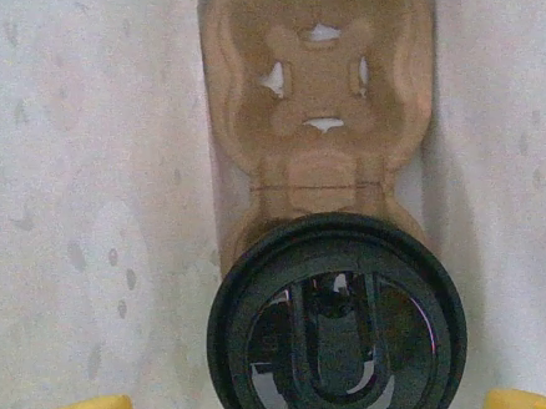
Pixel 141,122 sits 174 mm from the camera.
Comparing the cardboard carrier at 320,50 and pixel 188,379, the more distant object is the cardboard carrier at 320,50.
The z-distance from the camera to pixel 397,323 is 148 mm.
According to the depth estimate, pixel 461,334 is 152 mm from the camera.
